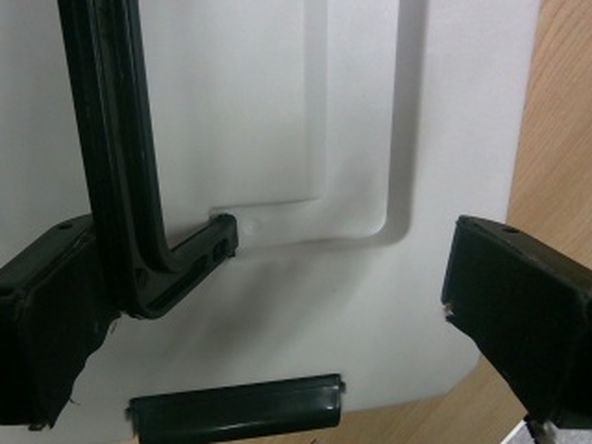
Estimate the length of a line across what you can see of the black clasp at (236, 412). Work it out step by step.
Actual size ≈ 7.1 cm
Edges: (132, 425), (341, 400)
Size in the image = √((341 - 132)² + (425 - 400)²) = 210 px
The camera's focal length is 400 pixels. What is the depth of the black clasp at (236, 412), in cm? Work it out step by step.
Depth = focal length · actual size / size in the image = 400 · 7.1 / 210 = 13.5 cm
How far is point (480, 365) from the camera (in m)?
0.170
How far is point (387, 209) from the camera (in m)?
0.125
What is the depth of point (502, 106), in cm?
11.5
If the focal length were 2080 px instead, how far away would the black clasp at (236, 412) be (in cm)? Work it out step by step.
Depth = focal length · actual size / size in the image = 2080 · 7.1 / 210 = 70.3 cm
